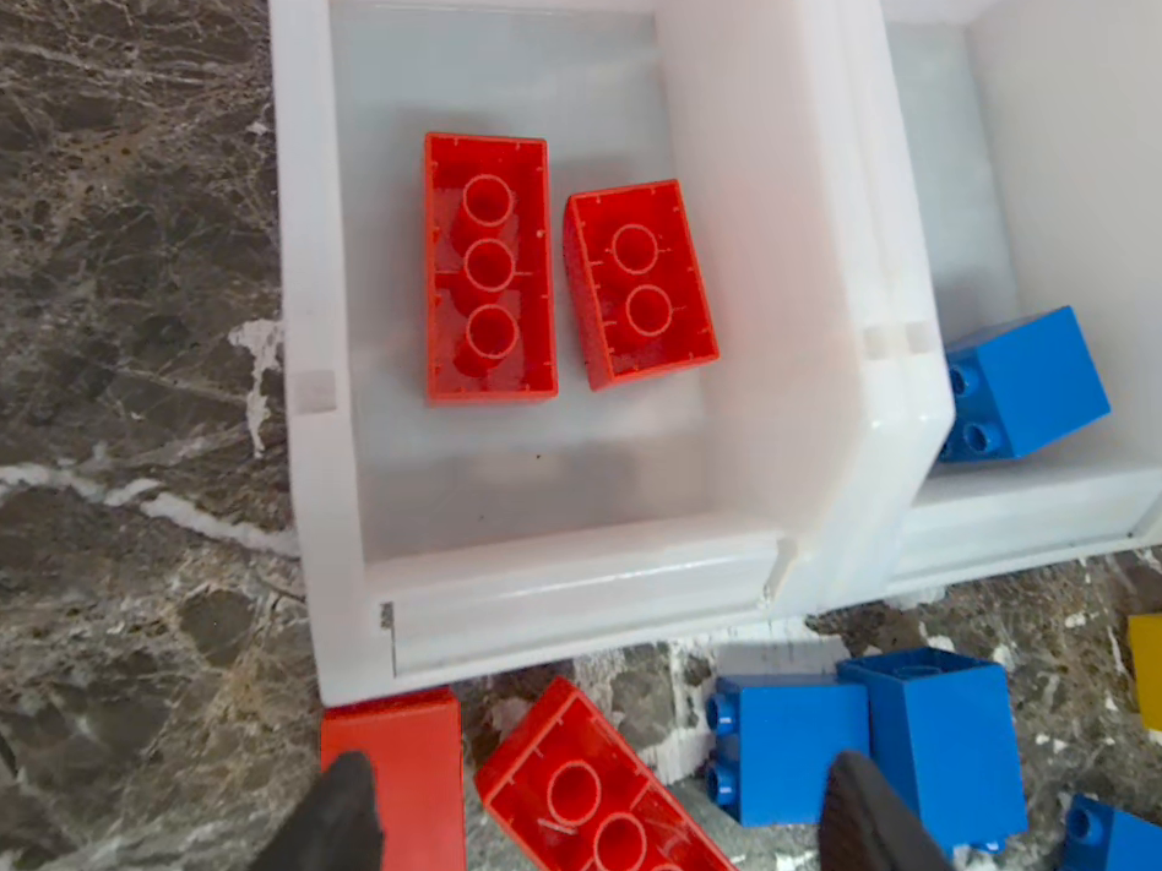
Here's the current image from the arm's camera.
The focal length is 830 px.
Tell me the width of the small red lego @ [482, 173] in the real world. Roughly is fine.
about 0.03 m
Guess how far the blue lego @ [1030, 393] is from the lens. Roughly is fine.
about 0.24 m
